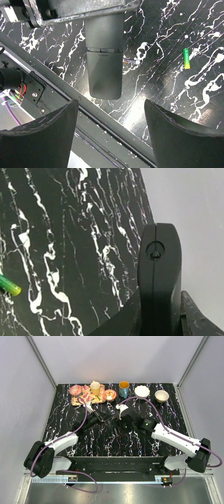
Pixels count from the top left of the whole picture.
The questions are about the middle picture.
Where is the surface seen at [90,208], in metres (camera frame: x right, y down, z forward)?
(-0.033, -0.071, 0.504)

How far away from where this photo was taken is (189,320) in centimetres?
9.7

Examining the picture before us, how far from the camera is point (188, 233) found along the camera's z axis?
0.773 metres

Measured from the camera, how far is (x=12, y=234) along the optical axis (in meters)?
0.357

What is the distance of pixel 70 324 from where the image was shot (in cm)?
40.5

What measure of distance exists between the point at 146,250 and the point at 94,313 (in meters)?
0.373

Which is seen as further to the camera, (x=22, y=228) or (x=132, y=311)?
(x=22, y=228)

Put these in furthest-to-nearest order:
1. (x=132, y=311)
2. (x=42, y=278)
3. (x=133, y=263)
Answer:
1. (x=133, y=263)
2. (x=42, y=278)
3. (x=132, y=311)

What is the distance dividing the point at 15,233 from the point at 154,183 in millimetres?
498

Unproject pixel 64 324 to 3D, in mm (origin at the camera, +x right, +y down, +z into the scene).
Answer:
(-59, 91, 395)

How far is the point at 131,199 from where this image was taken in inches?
25.54

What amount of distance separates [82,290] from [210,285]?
1.489 feet

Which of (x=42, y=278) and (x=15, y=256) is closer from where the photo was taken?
(x=15, y=256)

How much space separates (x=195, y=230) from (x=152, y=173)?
18.7 centimetres

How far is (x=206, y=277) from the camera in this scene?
776 mm

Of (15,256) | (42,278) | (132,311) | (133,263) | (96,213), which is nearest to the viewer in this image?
(132,311)

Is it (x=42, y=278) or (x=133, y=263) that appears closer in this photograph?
(x=42, y=278)

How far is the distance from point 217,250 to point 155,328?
708 mm

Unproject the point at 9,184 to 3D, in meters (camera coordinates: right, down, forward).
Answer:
(-0.115, -0.077, 0.368)

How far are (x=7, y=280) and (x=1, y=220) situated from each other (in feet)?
0.219

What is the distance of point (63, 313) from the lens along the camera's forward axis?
0.399 metres

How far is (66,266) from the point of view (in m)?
0.423

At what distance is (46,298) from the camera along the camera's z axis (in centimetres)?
37.9
